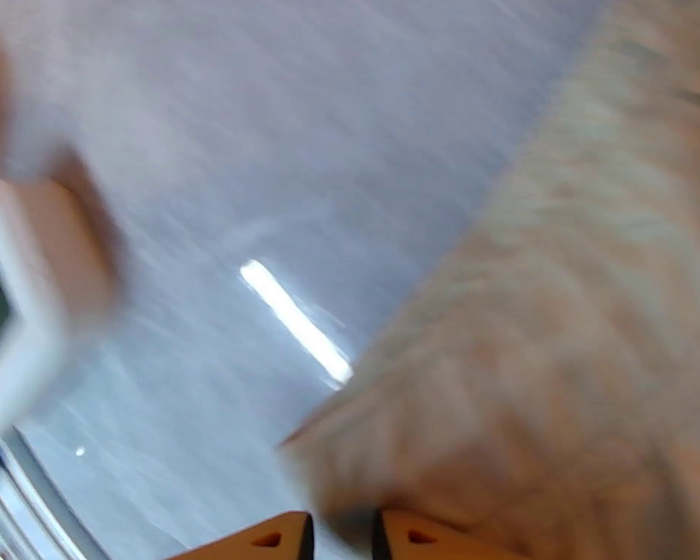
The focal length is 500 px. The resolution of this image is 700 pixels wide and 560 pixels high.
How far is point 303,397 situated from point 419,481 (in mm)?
38

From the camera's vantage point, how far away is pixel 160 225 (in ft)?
0.393

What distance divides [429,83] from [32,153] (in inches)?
5.04

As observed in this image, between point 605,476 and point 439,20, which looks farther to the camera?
point 439,20

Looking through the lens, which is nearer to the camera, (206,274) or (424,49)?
(424,49)

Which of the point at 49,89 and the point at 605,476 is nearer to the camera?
the point at 605,476

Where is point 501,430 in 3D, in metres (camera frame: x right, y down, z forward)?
(0.026, 0.026, 0.080)

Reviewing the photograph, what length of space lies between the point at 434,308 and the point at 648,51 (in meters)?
0.069

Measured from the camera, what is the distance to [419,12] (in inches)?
3.78

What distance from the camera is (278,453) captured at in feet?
0.369

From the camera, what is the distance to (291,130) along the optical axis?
107mm

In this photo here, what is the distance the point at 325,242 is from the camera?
107mm

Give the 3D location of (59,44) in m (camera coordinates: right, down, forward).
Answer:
(-0.097, -0.078, 0.130)

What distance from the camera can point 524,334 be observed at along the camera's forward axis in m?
0.080

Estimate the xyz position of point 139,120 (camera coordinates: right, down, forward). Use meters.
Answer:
(-0.056, -0.043, 0.120)

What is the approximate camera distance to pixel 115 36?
121mm

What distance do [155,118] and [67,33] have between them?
5.8 centimetres

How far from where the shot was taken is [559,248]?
77 mm

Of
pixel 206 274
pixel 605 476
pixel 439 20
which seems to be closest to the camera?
pixel 605 476

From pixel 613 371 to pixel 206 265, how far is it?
9.2 cm

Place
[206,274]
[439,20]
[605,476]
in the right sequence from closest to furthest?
[605,476], [439,20], [206,274]

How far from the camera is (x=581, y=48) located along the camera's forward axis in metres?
0.086

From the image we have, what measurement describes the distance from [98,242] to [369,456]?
0.095 metres
